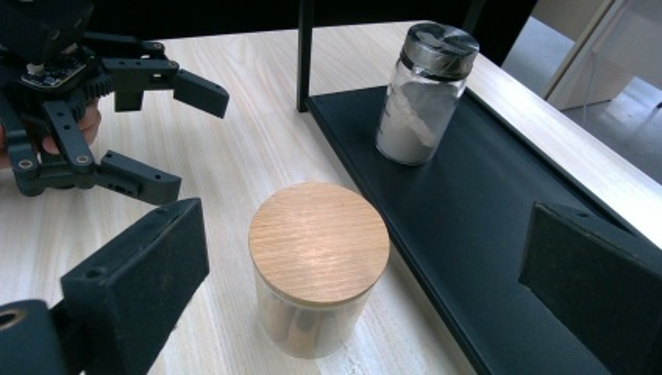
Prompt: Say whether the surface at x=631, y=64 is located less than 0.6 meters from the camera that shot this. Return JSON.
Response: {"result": false}

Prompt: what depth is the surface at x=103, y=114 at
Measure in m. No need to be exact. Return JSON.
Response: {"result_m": 0.36}

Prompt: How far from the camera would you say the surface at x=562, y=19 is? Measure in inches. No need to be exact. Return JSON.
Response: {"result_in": 54}

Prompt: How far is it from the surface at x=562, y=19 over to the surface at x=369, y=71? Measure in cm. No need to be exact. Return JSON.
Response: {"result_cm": 138}

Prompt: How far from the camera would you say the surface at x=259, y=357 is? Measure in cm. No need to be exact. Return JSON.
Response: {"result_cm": 22}

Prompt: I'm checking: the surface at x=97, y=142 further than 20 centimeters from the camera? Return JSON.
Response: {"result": true}

